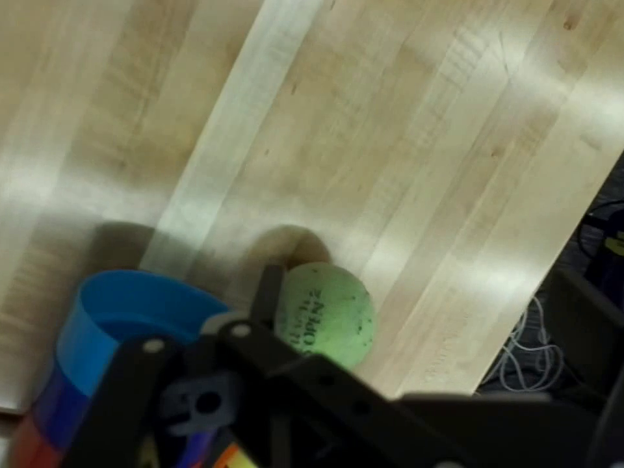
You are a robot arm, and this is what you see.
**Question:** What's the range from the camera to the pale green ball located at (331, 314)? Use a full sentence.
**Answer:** The estimated depth of the pale green ball located at (331, 314) from the camera is 9.9 in.

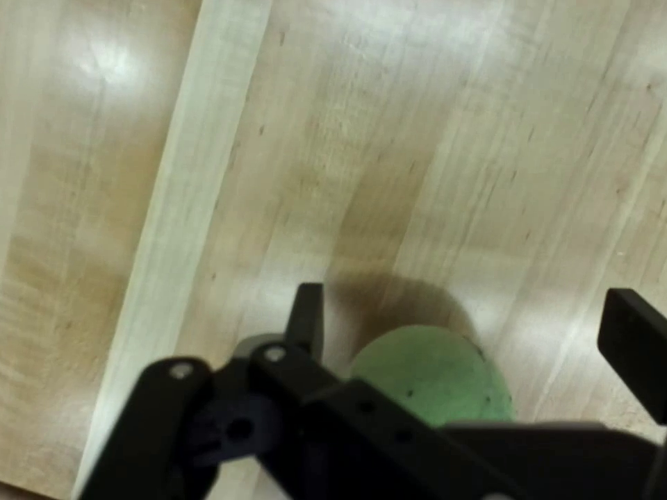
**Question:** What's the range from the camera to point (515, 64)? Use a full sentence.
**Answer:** The estimated depth of point (515, 64) from the camera is 7.9 in.

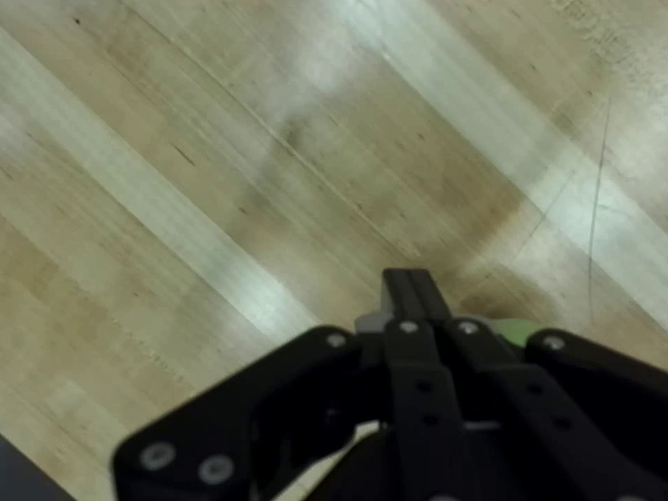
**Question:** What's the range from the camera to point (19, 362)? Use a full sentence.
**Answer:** The estimated depth of point (19, 362) from the camera is 11.3 in.

